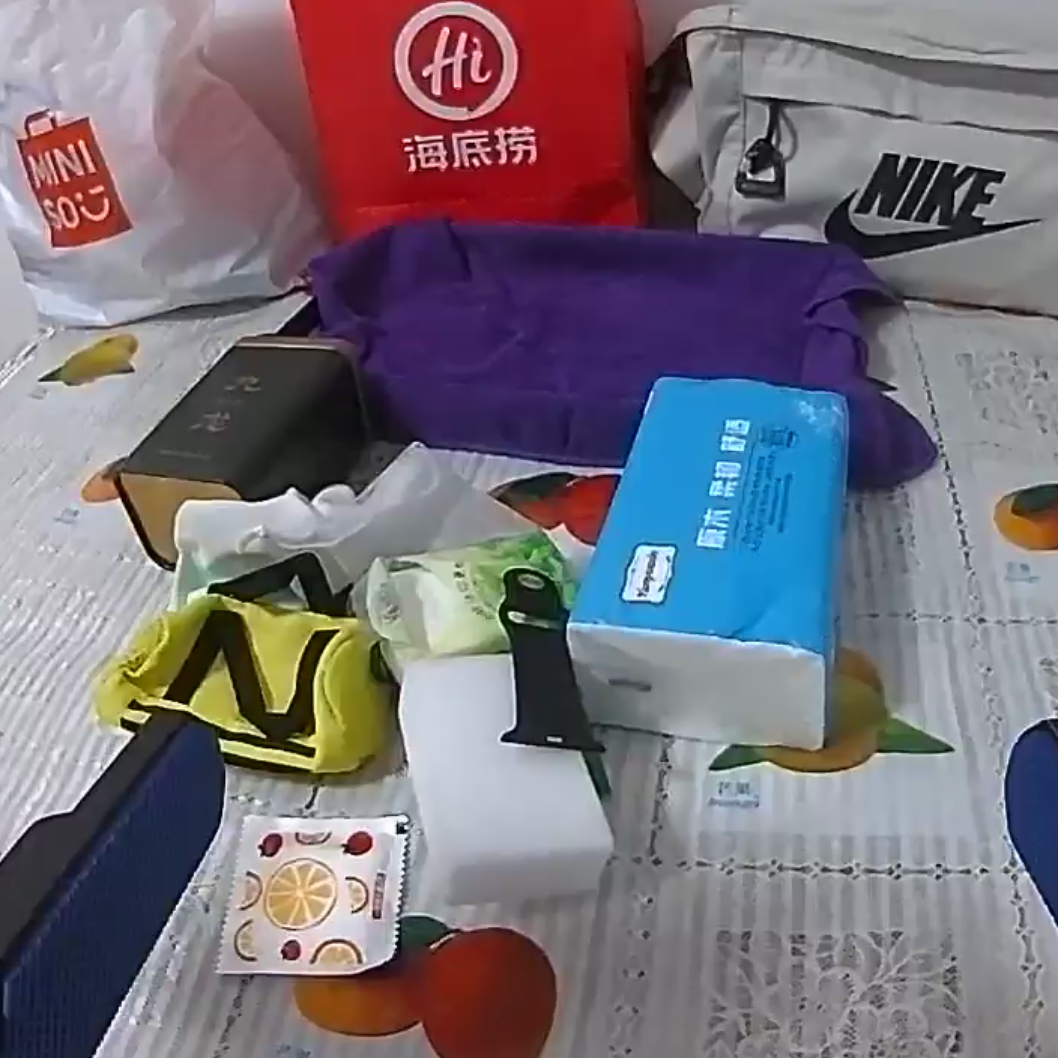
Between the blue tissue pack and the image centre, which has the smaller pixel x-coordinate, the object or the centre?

The centre.

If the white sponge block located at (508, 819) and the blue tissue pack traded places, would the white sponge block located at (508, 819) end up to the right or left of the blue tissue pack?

Right.

